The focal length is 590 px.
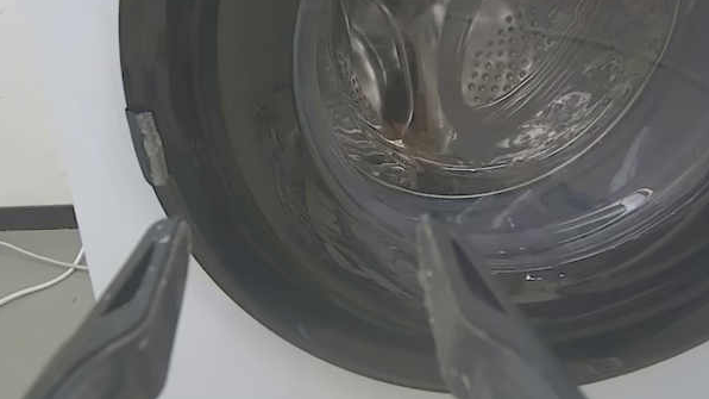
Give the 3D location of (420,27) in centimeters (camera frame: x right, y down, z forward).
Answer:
(4.5, -11.9, 40.6)

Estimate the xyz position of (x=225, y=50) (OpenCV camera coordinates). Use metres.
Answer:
(-0.075, -0.086, 0.332)

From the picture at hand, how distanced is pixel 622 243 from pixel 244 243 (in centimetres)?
27.8

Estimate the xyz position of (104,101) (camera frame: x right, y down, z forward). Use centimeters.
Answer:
(-15.7, -6.2, 35.5)

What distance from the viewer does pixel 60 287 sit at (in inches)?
37.45

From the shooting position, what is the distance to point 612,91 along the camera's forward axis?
45.3cm

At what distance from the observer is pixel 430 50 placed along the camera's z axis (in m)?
0.42

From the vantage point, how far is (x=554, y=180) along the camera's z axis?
0.47 meters

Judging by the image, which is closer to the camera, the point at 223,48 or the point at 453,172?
the point at 223,48

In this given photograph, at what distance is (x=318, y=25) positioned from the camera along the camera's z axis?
14.23 inches

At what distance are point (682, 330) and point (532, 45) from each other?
0.24 m

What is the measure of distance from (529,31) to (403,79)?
9.7 centimetres

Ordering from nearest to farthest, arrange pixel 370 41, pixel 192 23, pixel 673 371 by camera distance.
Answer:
pixel 192 23, pixel 370 41, pixel 673 371

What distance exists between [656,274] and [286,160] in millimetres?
286

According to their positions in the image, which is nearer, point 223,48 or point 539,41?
point 223,48

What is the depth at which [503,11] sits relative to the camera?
0.41 meters

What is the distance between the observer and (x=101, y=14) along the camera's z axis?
1.078ft

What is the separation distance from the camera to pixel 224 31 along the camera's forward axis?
12.85 inches

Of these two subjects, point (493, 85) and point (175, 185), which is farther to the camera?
point (493, 85)

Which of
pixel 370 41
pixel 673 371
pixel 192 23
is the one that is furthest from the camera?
pixel 673 371

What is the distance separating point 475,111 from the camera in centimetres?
45.0

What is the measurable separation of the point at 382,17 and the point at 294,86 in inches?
3.18

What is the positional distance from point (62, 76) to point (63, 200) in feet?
2.68
